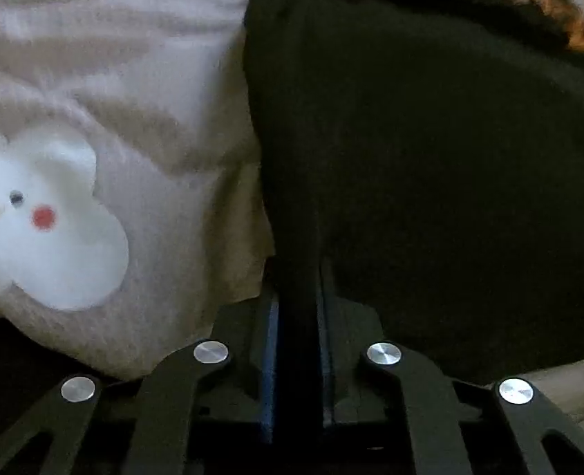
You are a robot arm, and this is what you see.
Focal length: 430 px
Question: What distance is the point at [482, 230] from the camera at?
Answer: The distance from the camera to the point at [482, 230] is 17.0 cm.

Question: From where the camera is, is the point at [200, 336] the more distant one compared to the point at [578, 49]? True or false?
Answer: false

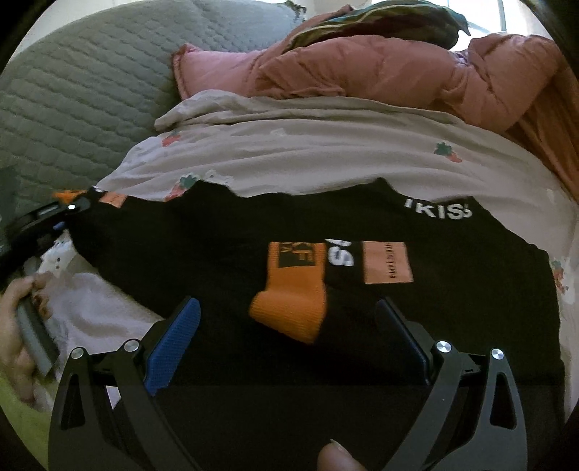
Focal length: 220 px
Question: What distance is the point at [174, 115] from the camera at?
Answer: The distance from the camera to the point at [174, 115] is 45.5 cm.

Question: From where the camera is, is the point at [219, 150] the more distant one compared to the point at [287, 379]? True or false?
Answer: true

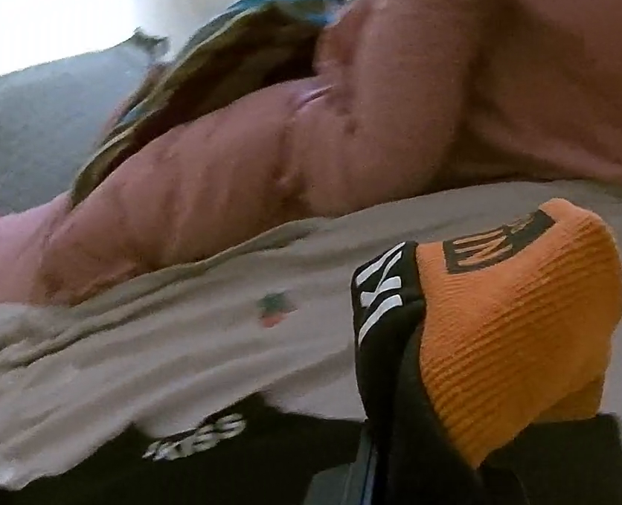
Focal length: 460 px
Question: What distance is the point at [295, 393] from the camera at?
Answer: The distance from the camera to the point at [295, 393] is 35.3 cm.

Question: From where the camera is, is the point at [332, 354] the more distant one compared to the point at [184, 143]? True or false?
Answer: false

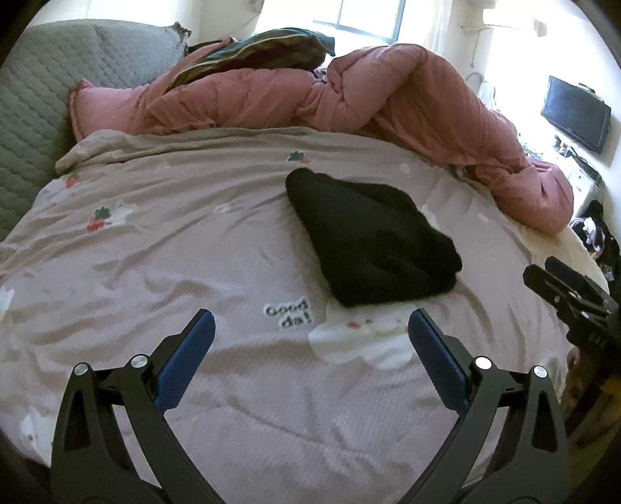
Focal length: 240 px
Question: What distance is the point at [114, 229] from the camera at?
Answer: The distance from the camera to the point at [114, 229] is 28.1 cm.

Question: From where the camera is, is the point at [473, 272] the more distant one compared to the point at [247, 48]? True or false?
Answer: false

